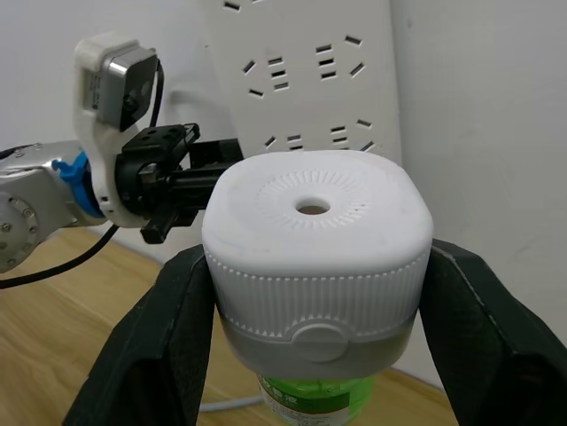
Q: Say the depth of the surface at (376, 217). (Unit: metres)
A: 0.081 m
Q: Need depth of the green liquid bottle at (315, 403) from the camera. (Unit: metres)
A: 0.102 m
Q: How much deeper does the surface at (550, 240) sit in the image than the surface at (276, 339) (metres)?
A: 0.132 m
Q: The surface at (171, 343) — depth (metres)?
A: 0.061 m
